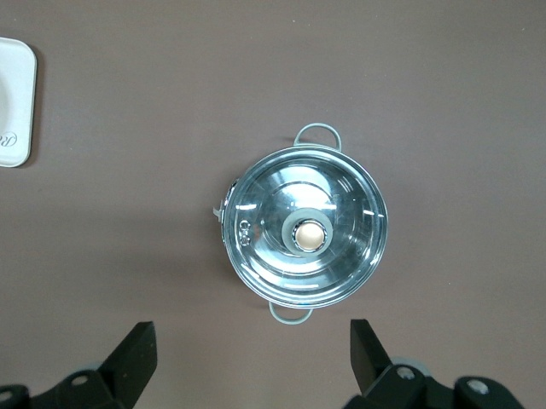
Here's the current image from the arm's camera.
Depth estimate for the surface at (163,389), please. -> approximately 63.7 centimetres
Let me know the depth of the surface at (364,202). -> approximately 51.2 centimetres
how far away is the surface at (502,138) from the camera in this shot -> approximately 60.4 centimetres
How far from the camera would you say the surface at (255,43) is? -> approximately 58.0 centimetres
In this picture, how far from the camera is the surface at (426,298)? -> approximately 63.0 centimetres
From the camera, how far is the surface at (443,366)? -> approximately 64.3 centimetres
